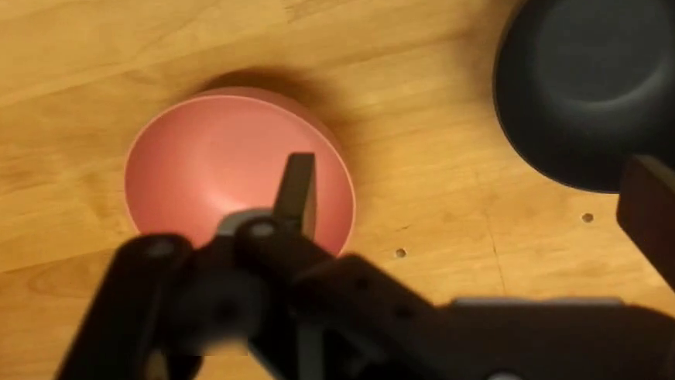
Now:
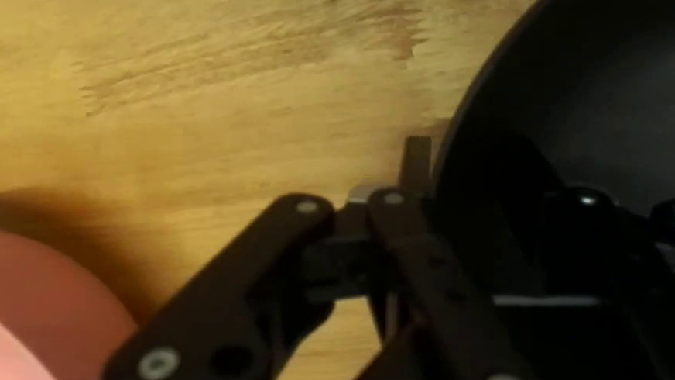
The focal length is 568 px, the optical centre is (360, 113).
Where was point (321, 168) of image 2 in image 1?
[418, 35]
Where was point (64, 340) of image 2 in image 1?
[319, 124]
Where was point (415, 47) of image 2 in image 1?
out of view
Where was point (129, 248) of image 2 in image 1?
[311, 91]
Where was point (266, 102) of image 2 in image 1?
[389, 5]
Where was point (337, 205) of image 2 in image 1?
[426, 53]
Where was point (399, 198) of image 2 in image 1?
on the gripper
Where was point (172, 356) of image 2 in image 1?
on the gripper
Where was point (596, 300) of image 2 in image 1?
on the gripper
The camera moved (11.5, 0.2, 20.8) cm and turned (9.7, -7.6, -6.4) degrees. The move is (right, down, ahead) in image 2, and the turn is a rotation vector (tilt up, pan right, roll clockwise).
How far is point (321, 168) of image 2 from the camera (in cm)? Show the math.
Match in image 1: (418, 35)
Lens distortion: small
With the camera's turn undone = (418, 35) rotated by (-9.7, 7.6, 6.4) degrees = (498, 142)
Parallax in x = 498 - 321 = 177 px
Pixels from centre = 498 - 360 = 138 px
Depth = (focal length * move right - pixels from centre * move ahead) / parallax = (568 * 11.5 - 138 * 20.8) / 177 = (6532 - 2870.4) / 177 = 3661.6 / 177 = 20.7 cm
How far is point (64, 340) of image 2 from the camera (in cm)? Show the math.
Match in image 1: (319, 124)
Lens distortion: small
With the camera's turn undone = (319, 124) rotated by (-9.7, 7.6, 6.4) degrees = (388, 221)
Parallax in x = 388 - 64 = 324 px
Pixels from centre = 388 - 360 = 28 px
Depth = (focal length * move right - pixels from centre * move ahead) / parallax = (568 * 11.5 - 28 * 20.8) / 324 = (6532 - 582.4) / 324 = 5949.6 / 324 = 18.4 cm
